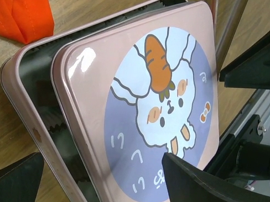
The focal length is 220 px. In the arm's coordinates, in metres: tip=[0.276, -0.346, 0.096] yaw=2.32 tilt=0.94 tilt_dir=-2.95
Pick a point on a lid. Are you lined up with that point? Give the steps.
Lid: pixel (154, 111)
Going straight down, the gripper lands at: (97, 155)
Offset right in the picture ~ 0.059 m
Offset up in the picture ~ 0.030 m
Picture right, in the arm's axes = (cos(yaw), sin(yaw)) = (cos(2.32), sin(2.32)) = (-0.681, 0.732)
Picture up, in the arm's axes = (-sin(yaw), cos(yaw)) = (-0.732, -0.681)
Move = offset right * picture right + offset up * picture up = 0.059 * (-0.681, 0.732) + 0.030 * (-0.732, -0.681) = (-0.062, 0.023) m
New position = tip + move = (0.276, -0.346) + (-0.062, 0.023) = (0.214, -0.323) m
Distance to move = sqrt((-0.062)**2 + 0.023**2) = 0.066 m
Lined up (within 0.02 m)? 0.066 >= 0.02, so no
